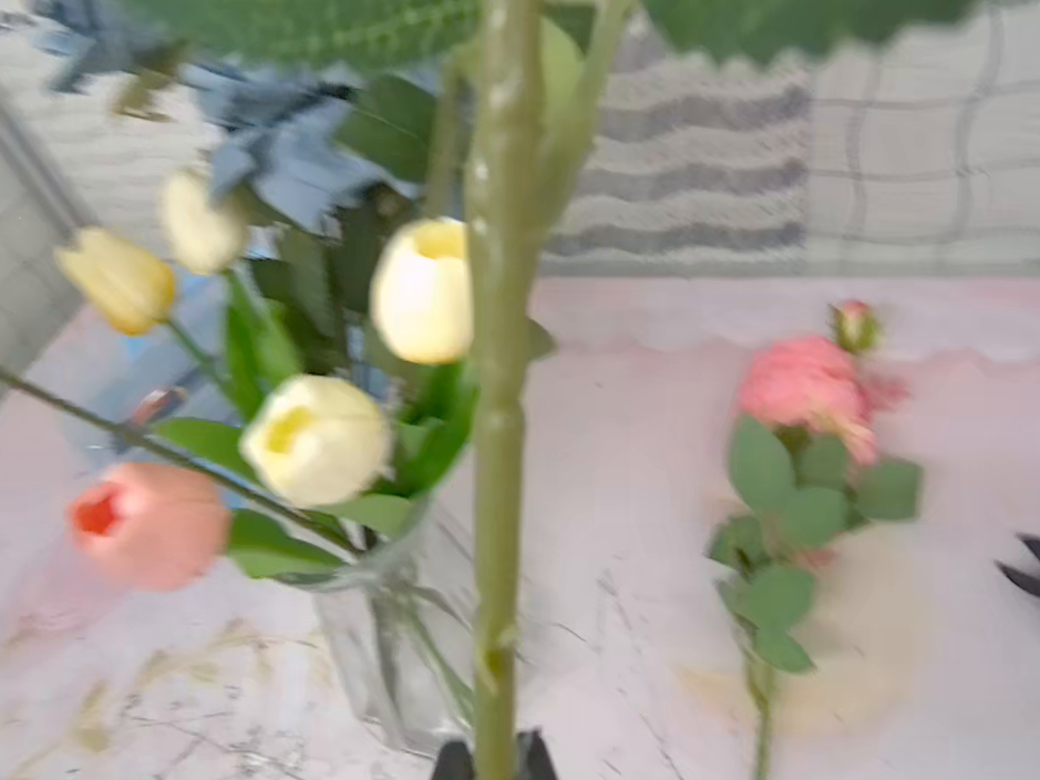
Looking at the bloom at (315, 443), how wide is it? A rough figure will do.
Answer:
About 4 centimeters.
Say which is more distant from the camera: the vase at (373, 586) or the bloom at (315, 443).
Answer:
The vase.
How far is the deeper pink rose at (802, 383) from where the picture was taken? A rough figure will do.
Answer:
About 43 centimeters.
